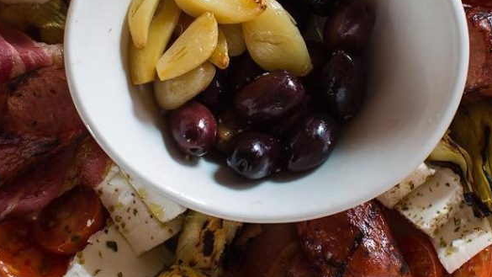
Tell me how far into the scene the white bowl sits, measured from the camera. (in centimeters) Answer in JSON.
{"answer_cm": 43.2}
